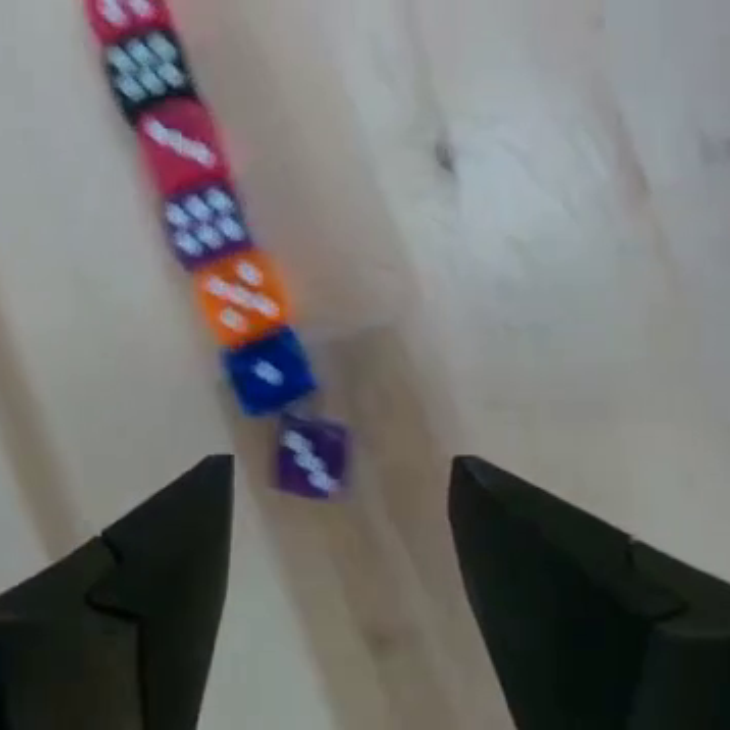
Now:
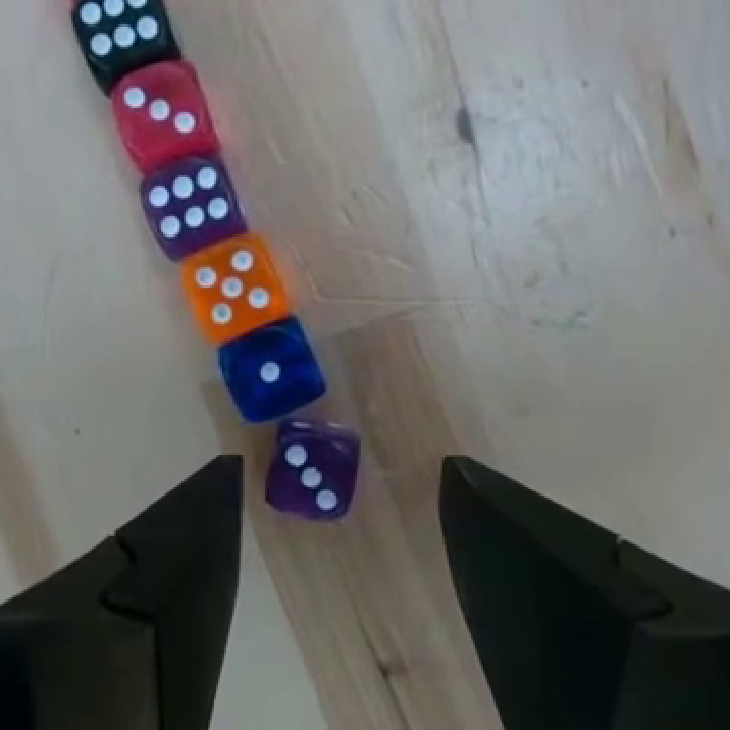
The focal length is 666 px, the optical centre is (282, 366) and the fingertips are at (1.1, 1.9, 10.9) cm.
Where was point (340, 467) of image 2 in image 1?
[334, 454]
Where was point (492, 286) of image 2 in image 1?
[469, 296]
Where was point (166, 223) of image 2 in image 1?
[183, 239]
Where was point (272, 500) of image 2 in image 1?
[272, 481]
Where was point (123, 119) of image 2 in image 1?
[146, 148]
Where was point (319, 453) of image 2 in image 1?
[315, 441]
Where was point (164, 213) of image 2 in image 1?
[181, 230]
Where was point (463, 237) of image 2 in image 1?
[444, 253]
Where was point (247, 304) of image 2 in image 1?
[253, 311]
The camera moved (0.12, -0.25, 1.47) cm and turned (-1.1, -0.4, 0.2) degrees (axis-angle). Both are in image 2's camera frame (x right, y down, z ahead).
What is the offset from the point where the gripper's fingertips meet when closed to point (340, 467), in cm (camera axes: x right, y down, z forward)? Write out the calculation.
In image 1: (334, 454)
Lens distortion: small
Corrected for the turn = (334, 454) rotated by (1.1, 0.4, -0.2) degrees = (339, 441)
Shift in y = 441 - 467 = -26 px
Pixels from centre = 441 - 366 = 75 px
Depth = (focal length * move down - pixels from centre * move ahead) / shift = (666 * (-0.25) - 75 * 1.47) / (-26) = (-166.5 - 110.25) / (-26) = -276.75 / (-26) = 10.6 cm
Right of the camera = (x - centre x) * depth / focal length = (340 - 282) * 10.6 / 666 = 0.9 cm
Down from the camera = (y - centre y) * depth / focal length = (467 - 366) * 10.6 / 666 = 1.6 cm
From the fingertips = (right, down, depth) - fingertips = (0.9, 1.6, 10.6) - (1.1, 1.9, 10.9) = (-0.2, -0.3, -0.3) cm
Between the fingers? yes
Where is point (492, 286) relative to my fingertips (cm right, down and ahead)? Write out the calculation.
In image 1: (469, 296)
Lens distortion: small
Corrected for the turn = (469, 296) rotated by (1.1, 0.4, -0.2) degrees = (474, 282)
Shift in x = 474 - 492 = -18 px
Pixels from centre = 474 - 282 = 192 px
Depth = (focal length * move right - pixels from centre * move ahead) / shift = (666 * 0.12 - 192 * 1.47) / (-18) = (79.92 - 282.24) / (-18) = -202.32 / (-18) = 11.2 cm
Right of the camera = (x - centre x) * depth / focal length = (492 - 282) * 11.2 / 666 = 3.5 cm
Down from the camera = (y - centre y) * depth / focal length = (286 - 366) * 11.2 / 666 = -1.3 cm
From the fingertips = (right, down, depth) - fingertips = (3.5, -1.3, 11.2) - (1.1, 1.9, 10.9) = (2.4, -3.2, 0.3) cm
Between the fingers? no
